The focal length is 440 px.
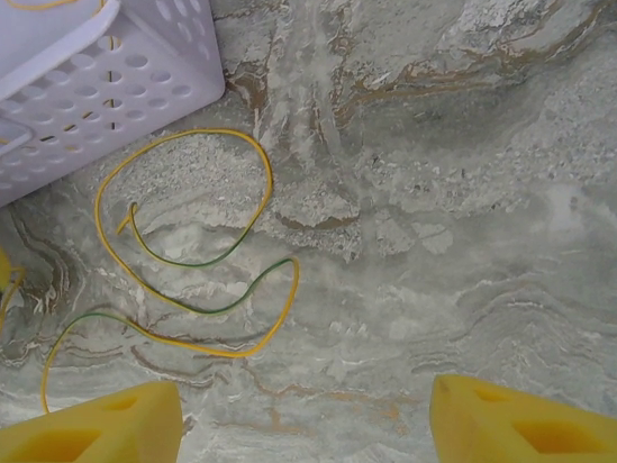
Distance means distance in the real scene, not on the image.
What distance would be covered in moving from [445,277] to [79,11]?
0.944 feet

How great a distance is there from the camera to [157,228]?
0.761 ft

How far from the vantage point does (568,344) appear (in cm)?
15.2

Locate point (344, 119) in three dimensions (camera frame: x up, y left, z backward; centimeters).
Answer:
(5.1, -1.6, -20.1)

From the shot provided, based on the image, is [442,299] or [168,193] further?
[168,193]

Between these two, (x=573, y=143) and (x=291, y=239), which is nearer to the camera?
(x=573, y=143)

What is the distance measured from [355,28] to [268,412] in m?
0.18

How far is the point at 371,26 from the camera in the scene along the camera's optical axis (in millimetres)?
204

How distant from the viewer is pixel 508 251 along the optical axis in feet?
0.54

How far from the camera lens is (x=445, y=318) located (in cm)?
16.9

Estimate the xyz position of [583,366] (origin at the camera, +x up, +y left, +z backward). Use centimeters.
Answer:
(-4.6, -9.3, -14.9)

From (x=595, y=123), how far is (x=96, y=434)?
18.2 cm

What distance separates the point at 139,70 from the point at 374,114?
103 millimetres

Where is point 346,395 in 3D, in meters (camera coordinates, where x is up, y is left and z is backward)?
(-0.066, -0.015, -0.178)

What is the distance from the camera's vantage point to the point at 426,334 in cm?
17.1

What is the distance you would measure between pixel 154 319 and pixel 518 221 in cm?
17.4

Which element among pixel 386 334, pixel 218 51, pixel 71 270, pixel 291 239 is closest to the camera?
pixel 386 334

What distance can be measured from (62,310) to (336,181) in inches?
6.95

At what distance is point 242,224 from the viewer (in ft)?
0.69

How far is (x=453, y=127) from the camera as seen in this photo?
0.18 m

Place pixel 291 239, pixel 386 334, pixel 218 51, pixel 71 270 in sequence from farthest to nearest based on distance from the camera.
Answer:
pixel 71 270 → pixel 218 51 → pixel 291 239 → pixel 386 334

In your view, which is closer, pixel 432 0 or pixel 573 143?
pixel 573 143

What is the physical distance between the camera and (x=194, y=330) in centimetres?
21.2
